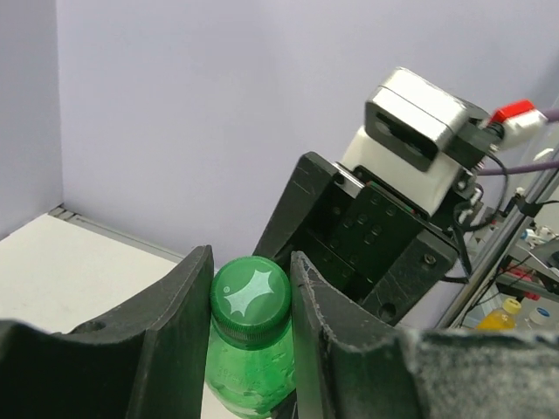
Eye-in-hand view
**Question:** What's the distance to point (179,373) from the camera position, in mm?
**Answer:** 88

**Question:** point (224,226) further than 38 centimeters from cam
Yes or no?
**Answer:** Yes

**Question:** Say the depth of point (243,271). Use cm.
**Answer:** 13.5

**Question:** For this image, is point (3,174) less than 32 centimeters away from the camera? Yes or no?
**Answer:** No

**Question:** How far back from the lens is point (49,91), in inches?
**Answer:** 32.9

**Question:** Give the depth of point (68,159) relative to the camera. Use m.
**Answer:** 0.954

